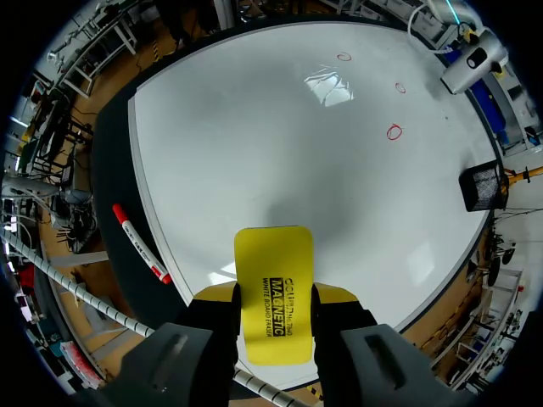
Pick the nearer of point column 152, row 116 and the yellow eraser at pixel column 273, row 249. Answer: The yellow eraser at pixel column 273, row 249
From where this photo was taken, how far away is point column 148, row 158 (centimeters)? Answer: 19.7cm
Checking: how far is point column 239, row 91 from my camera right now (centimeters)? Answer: 20.5cm
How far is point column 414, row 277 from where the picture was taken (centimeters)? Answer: 18.2cm
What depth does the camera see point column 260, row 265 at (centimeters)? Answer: 10.8cm
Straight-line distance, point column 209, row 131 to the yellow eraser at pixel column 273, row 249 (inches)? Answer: 6.8in
